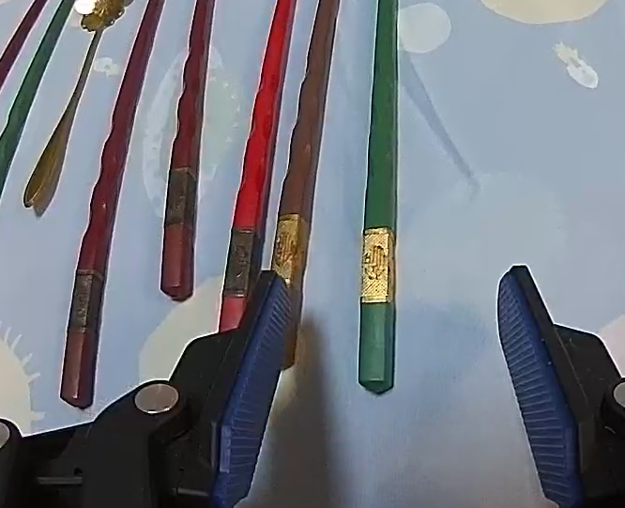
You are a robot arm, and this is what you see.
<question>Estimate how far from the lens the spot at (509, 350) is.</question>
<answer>The depth is 0.114m.</answer>
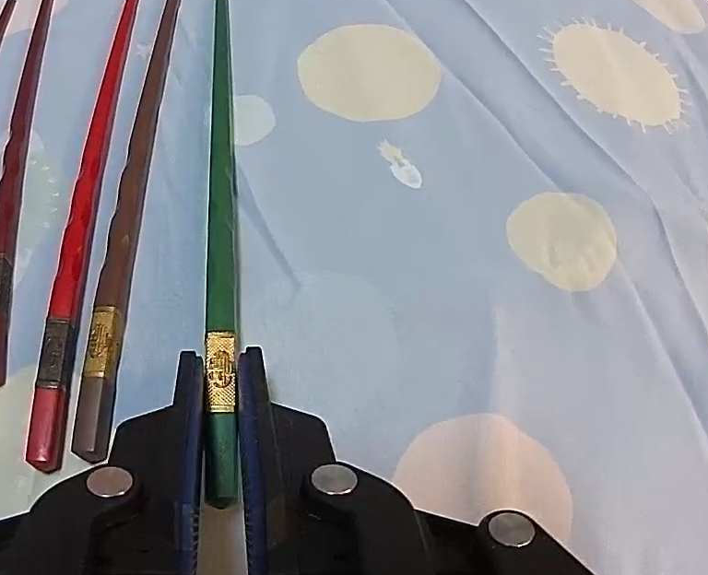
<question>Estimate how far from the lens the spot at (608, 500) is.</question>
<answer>The depth is 0.123m.</answer>
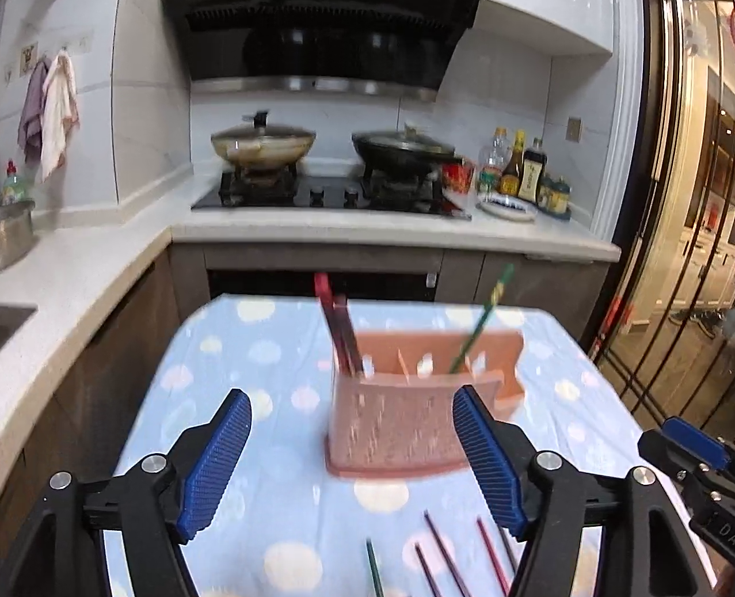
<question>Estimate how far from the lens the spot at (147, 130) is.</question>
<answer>The depth is 0.772m.</answer>
